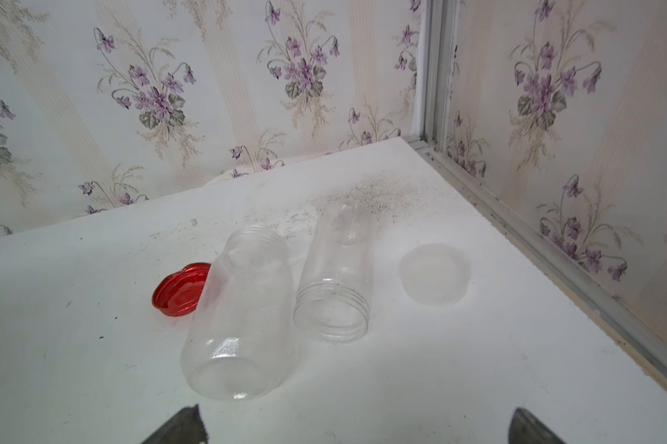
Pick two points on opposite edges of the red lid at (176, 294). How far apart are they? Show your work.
True size: about 5.8 cm
Edge pixels: (168, 315), (188, 265)
Size in pixels = sqrt((188 - 168)^2 + (315 - 265)^2) = 54 px
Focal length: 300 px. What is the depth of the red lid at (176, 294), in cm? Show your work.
Distance = focal length * true size / size in pixels = 300 * 5.8 / 54 = 32.2 cm
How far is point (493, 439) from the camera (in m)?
0.20
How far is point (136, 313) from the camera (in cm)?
31.2
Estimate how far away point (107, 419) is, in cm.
23.9
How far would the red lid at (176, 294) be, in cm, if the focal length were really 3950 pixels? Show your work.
Distance = focal length * true size / size in pixels = 3950 * 5.8 / 54 = 424.3 cm
